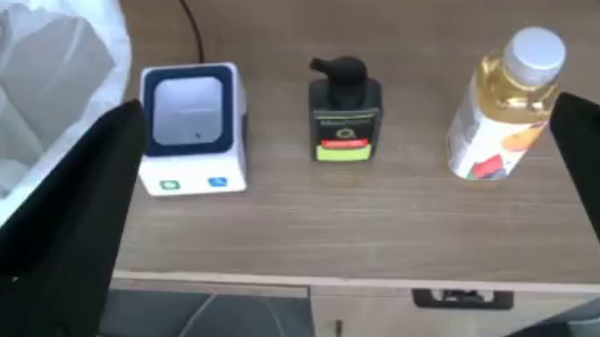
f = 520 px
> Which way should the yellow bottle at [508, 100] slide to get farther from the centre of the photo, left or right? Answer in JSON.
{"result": "right"}
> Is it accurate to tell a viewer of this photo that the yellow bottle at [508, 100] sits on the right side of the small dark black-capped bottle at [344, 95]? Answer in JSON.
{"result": "yes"}
